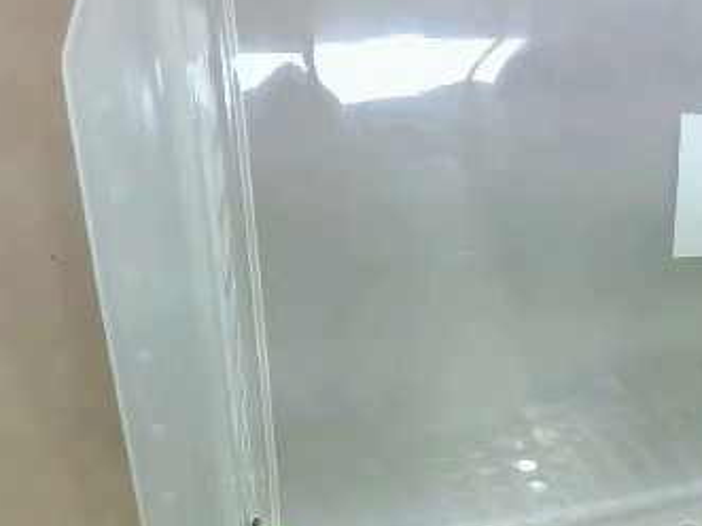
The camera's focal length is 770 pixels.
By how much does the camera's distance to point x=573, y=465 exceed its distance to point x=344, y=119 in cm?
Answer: 3.7 cm
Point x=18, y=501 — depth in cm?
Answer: 16.9 cm
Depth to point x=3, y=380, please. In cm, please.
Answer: 16.1 cm
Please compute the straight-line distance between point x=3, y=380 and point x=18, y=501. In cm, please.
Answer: 3.3 cm
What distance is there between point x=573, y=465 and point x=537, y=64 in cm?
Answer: 10.3 cm
